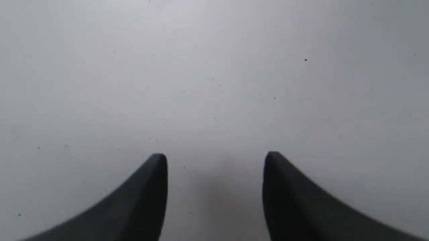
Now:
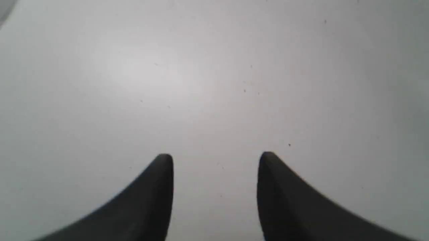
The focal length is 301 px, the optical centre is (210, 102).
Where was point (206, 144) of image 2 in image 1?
[200, 59]
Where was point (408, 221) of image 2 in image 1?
[426, 155]
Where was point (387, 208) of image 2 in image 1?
[407, 141]
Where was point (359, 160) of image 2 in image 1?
[386, 85]
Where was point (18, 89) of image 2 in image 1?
out of view
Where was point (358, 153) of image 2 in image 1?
[386, 77]
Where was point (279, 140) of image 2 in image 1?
[293, 57]
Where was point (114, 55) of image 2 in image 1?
out of view
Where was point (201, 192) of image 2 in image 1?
[193, 118]
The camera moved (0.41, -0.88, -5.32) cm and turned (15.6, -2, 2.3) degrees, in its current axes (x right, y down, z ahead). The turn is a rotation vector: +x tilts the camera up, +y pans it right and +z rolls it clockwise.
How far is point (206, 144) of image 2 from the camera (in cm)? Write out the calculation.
In image 1: (200, 59)
Lens distortion: small
Without the rotation = (200, 59) rotated by (-15.6, 2, -2.3) degrees = (211, 142)
Disparity in x = 211 - 206 = 5 px, too small to triangulate
Depth: about 24.2 cm
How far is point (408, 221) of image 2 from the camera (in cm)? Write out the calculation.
In image 1: (426, 155)
Lens distortion: small
Without the rotation = (426, 155) rotated by (-15.6, 2, -2.3) degrees = (467, 239)
Disparity in x = 467 - 408 = 59 px
Pixels from centre = 467 - 210 = 257 px
Depth = (focal length * move right - pixels from centre * move ahead) / disparity = (301 * 0.41 - 257 * (-5.32)) / 59 = (123.41 - (-1367.24)) / 59 = 1490.65 / 59 = 25.3 cm
